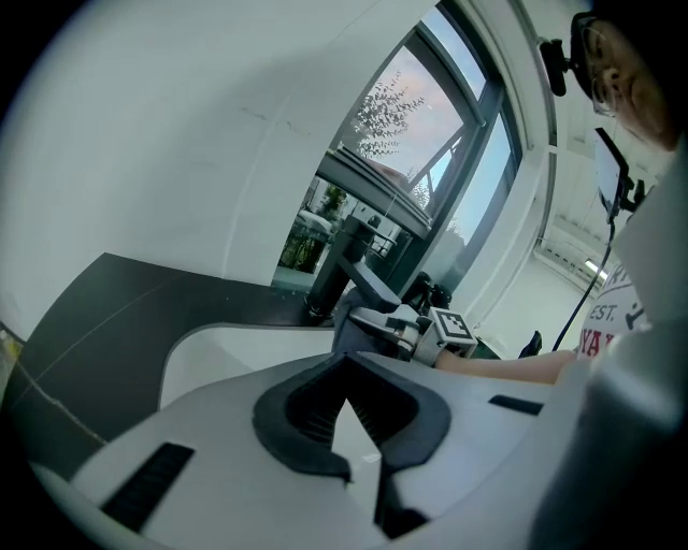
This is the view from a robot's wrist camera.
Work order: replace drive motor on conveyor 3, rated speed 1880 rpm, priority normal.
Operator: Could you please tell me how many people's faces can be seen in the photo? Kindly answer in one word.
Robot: One
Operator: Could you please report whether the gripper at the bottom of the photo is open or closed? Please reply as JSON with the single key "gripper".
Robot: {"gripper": "open"}
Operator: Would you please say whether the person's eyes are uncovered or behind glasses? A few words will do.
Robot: Behind glasses
Operator: the surface at <453, 241> vs the spot seen at <335, 269>, which is further away
Robot: The surface at <453, 241>.
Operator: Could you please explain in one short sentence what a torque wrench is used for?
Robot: A torque wrench is used to tighten a fastener to a specific torque.
Operator: Camera distance of the surface at <493, 230> (mm)?
Robot: 1201 mm.
Operator: Please determine how far apart the surface at <298, 140> and the spot seen at <335, 269> are. Report lengths in mm.
Robot: 221 mm.
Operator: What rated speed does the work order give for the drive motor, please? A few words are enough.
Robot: 1880 rpm
